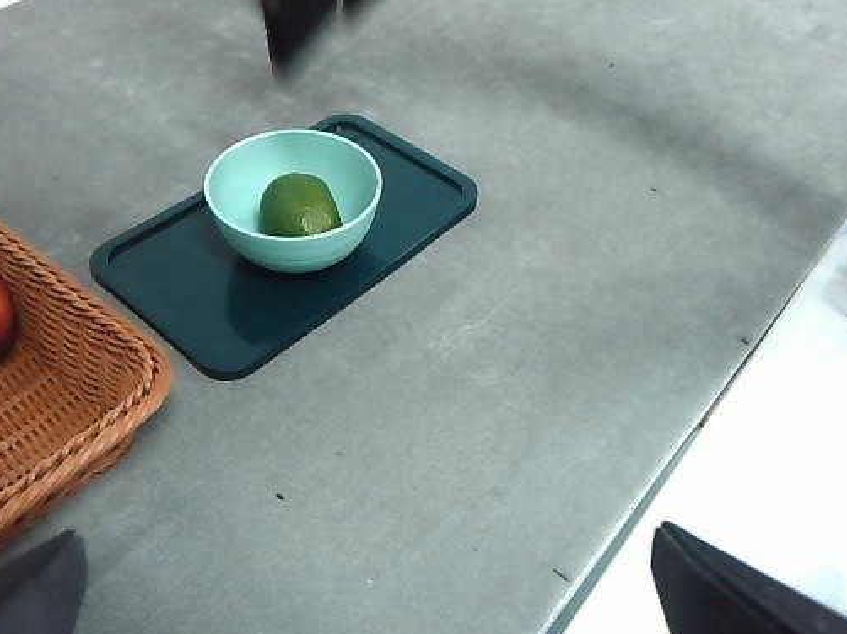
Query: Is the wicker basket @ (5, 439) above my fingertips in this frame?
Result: Yes
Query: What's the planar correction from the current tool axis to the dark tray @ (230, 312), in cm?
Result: 9.7 cm left, 7.9 cm down
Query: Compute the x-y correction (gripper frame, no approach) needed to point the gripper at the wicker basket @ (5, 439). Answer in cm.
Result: 21.3 cm left, 12.7 cm down
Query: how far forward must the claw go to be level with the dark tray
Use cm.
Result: About 39.2 cm
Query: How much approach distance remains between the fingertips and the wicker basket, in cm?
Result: About 29.7 cm
